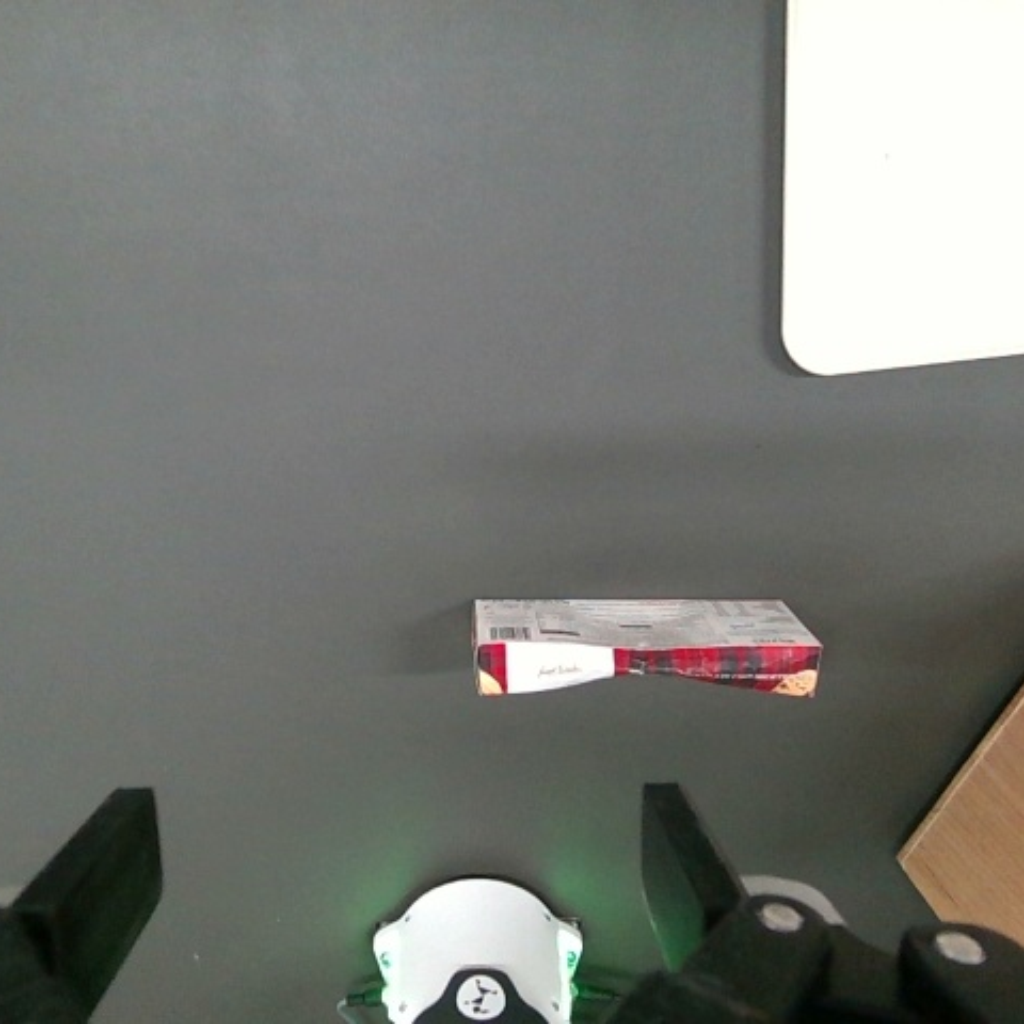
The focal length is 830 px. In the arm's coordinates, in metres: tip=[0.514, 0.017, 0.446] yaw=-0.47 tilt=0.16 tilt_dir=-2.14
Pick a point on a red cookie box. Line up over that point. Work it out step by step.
Red cookie box: pixel (647, 651)
Spot straight below the gripper: (443, 393)
Gap right in the picture ≈ 0.140 m
Gap up in the picture ≈ -0.165 m
Picture right, in the arm's axes = (cos(yaw), sin(yaw)) = (cos(-0.47), sin(-0.47)) = (0.892, -0.453)
Picture up, in the arm's axes = (-sin(yaw), cos(yaw)) = (0.453, 0.892)
Move = gap right × picture right + gap up × picture up = 0.140 × (0.892, -0.453) + (-0.165) × (0.453, 0.892) = (0.050, -0.211) m
New position = tip + move = (0.514, 0.017) + (0.050, -0.211) = (0.564, -0.194) m
Length of the move = √(0.050² + (-0.211)²) = 0.217 m
Lined up before moving (within 0.02 m)? 0.217 ≥ 0.02, so no
